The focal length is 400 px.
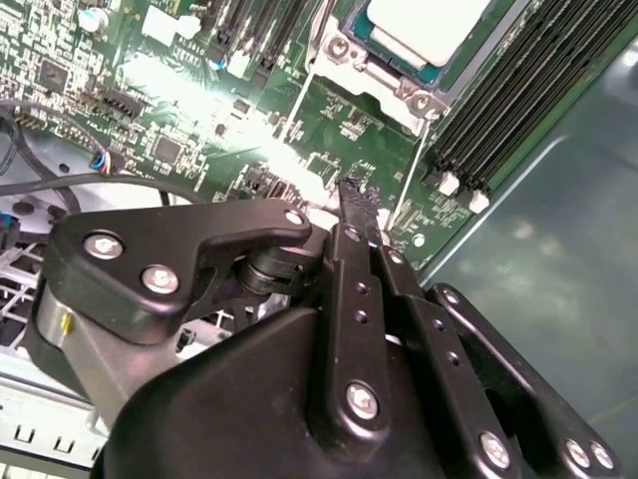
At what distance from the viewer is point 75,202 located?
206 mm

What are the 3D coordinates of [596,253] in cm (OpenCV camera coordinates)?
(11.2, 0.7, 15.7)

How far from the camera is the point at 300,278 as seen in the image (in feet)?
0.39

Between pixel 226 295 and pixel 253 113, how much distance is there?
0.12 m

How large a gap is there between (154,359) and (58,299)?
0.80 inches

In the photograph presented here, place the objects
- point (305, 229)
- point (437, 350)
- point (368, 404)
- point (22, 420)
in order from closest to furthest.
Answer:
point (368, 404) → point (437, 350) → point (305, 229) → point (22, 420)

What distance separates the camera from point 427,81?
0.18 meters

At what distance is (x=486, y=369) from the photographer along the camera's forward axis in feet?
0.33

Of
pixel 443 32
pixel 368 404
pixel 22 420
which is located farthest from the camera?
pixel 22 420

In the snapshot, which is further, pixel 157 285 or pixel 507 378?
pixel 507 378

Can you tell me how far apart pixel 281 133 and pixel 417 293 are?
12.0 cm

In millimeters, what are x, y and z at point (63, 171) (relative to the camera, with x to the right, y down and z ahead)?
(-144, -37, 221)

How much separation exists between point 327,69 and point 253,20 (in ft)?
0.12

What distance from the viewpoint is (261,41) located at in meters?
0.17

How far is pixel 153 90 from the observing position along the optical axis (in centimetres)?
18.7

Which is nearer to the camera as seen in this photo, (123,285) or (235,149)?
(123,285)

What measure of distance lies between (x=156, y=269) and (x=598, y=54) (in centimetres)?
21.2

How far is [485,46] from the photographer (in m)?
0.18

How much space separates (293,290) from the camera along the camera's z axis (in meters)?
0.12

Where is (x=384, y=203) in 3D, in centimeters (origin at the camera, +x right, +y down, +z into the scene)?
(3.7, -1.9, 22.1)

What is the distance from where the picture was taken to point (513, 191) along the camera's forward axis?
0.21 m

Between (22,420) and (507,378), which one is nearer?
(507,378)
